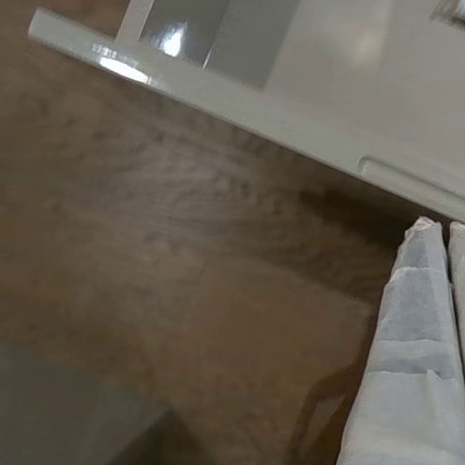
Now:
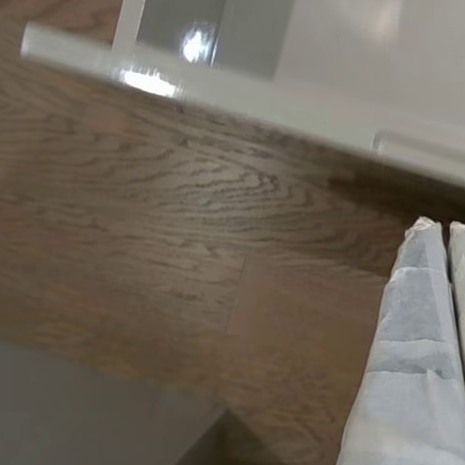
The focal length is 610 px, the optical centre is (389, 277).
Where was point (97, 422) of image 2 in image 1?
[35, 408]
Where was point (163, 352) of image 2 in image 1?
[111, 345]
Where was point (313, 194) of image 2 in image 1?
[282, 205]
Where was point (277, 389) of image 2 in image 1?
[223, 393]
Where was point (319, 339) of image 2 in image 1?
[271, 348]
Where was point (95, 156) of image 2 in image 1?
[66, 140]
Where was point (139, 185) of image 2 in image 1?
[108, 174]
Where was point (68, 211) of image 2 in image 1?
[31, 192]
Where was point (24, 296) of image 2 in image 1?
out of view
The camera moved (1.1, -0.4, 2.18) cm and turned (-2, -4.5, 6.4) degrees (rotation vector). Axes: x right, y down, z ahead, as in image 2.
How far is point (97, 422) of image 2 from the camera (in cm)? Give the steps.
Same point in image 1: (35, 408)
Lens distortion: small
Corrected for the turn = (35, 408) rotated by (2, 4.5, -6.4) degrees = (113, 415)
Shift in x = 113 - 97 = 16 px
Pixels from centre = 113 - 389 = -276 px
Depth = (focal length · move right - pixels from centre · move ahead) / shift = (610 · 1.1 - (-276) · 2.18) / 16 = (671 - (-601.68)) / 16 = 1272.68 / 16 = 79.5 cm
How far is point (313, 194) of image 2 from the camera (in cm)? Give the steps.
Same point in image 1: (282, 205)
Lens distortion: small
Corrected for the turn = (282, 205) rotated by (2, 4.5, -6.4) degrees = (322, 194)
Shift in x = 322 - 313 = 9 px, too small to triangulate
Depth by eye ≈ 95.3 cm
